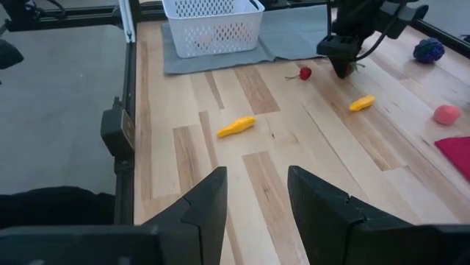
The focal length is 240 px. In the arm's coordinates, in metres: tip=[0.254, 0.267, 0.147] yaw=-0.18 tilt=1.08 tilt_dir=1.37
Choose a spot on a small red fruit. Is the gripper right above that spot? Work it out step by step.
Small red fruit: pixel (305, 71)
Going straight down, the gripper lands at: (238, 263)
Error right in the image ≈ 0.128 m
Error up in the image ≈ 0.327 m
Image right, in the arm's axes = (cos(yaw), sin(yaw)) = (cos(-0.18), sin(-0.18)) = (0.984, -0.179)
Image up, in the arm's axes = (-sin(yaw), cos(yaw)) = (0.179, 0.984)
Move = error right × image right + error up × image up = 0.128 × (0.984, -0.179) + 0.327 × (0.179, 0.984) = (0.184, 0.299) m
New position = tip + move = (0.254, 0.267) + (0.184, 0.299) = (0.438, 0.566) m
Length of the move = √(0.184² + 0.299²) = 0.351 m
Lined up (within 0.02 m)? 0.351 ≥ 0.02, so no
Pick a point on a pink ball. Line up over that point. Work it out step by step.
Pink ball: pixel (446, 113)
Going straight down, the gripper lands at: (238, 263)
Error right in the image ≈ 0.332 m
Error up in the image ≈ 0.214 m
Image right, in the arm's axes = (cos(yaw), sin(yaw)) = (cos(-0.18), sin(-0.18)) = (0.984, -0.179)
Image up, in the arm's axes = (-sin(yaw), cos(yaw)) = (0.179, 0.984)
Move = error right × image right + error up × image up = 0.332 × (0.984, -0.179) + 0.214 × (0.179, 0.984) = (0.365, 0.151) m
New position = tip + move = (0.254, 0.267) + (0.365, 0.151) = (0.619, 0.418) m
Length of the move = √(0.365² + 0.151²) = 0.395 m
Lined up before moving (within 0.02 m)? 0.395 ≥ 0.02, so no
